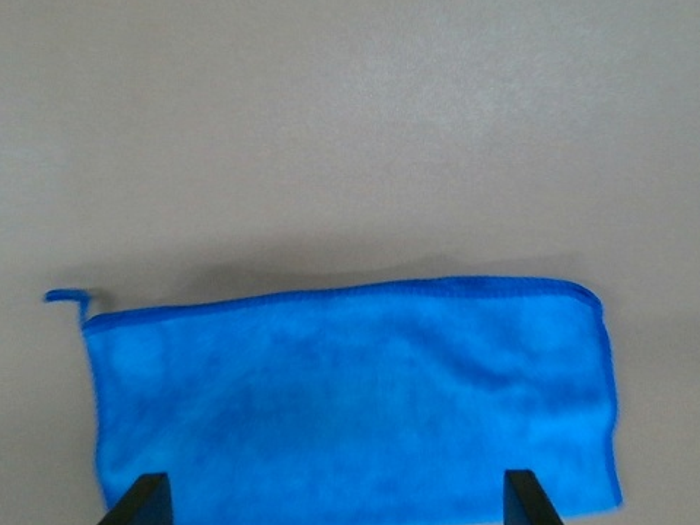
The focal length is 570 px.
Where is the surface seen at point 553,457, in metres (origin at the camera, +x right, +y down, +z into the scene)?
(0.115, 0.110, 0.309)

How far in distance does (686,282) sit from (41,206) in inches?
13.96

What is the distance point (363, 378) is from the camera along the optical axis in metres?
0.313

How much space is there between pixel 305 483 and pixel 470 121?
0.220 m

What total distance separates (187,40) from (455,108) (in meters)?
0.143

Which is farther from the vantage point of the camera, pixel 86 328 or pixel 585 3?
pixel 86 328

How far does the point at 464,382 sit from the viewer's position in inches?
12.17

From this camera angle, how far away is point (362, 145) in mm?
300

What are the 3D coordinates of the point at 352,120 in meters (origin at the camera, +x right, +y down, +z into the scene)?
(0.001, -0.074, 0.298)

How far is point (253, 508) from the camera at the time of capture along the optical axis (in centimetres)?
32.3

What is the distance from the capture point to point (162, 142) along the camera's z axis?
0.306 meters

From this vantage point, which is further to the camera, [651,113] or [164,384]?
[164,384]

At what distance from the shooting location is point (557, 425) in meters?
0.307

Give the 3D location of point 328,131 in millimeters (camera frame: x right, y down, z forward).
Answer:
(-11, -69, 300)

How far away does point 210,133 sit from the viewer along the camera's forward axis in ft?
0.996

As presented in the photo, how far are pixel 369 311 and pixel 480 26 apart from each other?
15.8cm

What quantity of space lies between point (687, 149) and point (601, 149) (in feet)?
0.148

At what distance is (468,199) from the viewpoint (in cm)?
30.2

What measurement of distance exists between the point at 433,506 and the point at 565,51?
25.8 cm

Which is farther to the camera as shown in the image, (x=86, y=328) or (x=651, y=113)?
(x=86, y=328)

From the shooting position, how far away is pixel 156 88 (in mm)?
302
